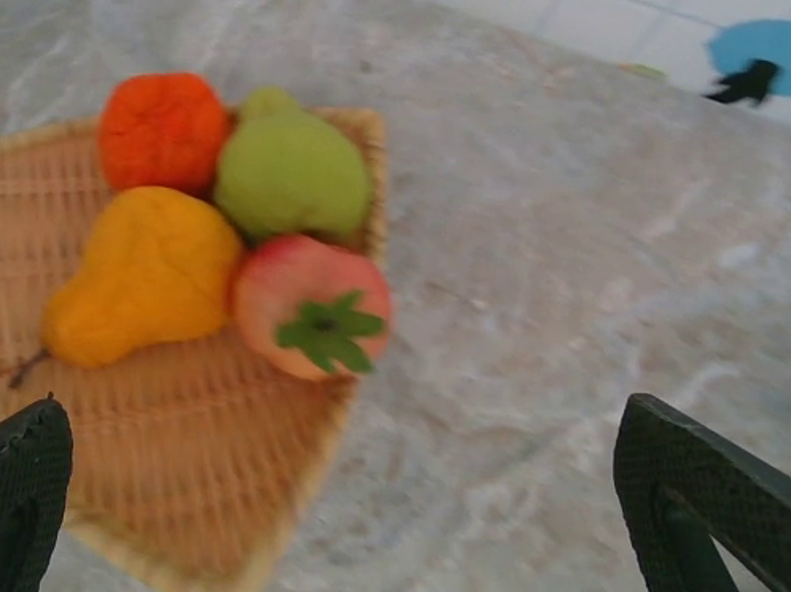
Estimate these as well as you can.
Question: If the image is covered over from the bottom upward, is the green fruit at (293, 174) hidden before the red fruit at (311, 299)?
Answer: no

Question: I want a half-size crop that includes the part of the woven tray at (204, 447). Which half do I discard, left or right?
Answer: right

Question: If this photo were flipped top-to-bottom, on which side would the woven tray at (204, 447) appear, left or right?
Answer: left

